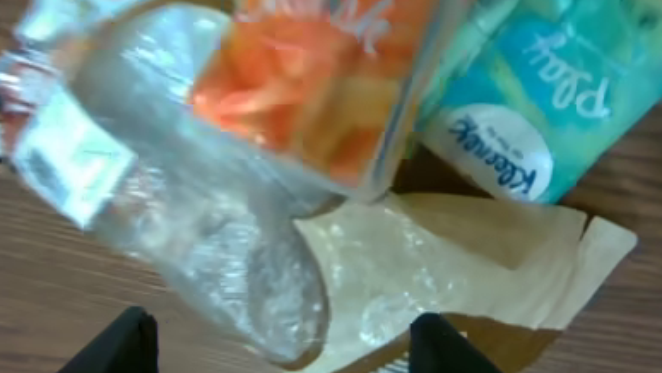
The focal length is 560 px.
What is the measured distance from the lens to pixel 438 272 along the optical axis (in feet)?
0.569

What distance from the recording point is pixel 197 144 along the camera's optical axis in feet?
0.563

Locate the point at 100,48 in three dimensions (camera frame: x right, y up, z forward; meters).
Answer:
(-0.072, 0.043, 0.166)

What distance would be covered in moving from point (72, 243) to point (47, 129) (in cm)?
8.7

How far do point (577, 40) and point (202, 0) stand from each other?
0.340 feet

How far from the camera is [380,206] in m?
0.166

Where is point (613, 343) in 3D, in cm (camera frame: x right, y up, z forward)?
(10.5, -5.8, 22.0)

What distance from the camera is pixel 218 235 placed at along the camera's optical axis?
0.185 m

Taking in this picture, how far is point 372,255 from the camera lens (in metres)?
0.174

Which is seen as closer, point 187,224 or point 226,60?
point 226,60

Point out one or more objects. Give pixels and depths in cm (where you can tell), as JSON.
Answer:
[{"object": "clear plastic bag", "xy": [200, 224]}, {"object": "teal tissue pack", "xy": [560, 88], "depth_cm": 15.7}, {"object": "orange printed packet", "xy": [329, 35], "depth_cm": 12.1}]

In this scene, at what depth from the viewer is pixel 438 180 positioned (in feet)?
0.591

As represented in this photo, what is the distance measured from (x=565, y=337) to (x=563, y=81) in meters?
0.112

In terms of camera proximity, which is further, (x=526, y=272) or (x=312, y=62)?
(x=526, y=272)

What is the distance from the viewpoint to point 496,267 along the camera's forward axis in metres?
0.172

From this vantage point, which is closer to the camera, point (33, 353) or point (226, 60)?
point (226, 60)

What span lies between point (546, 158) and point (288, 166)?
8.2 cm

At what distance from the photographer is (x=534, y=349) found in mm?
204
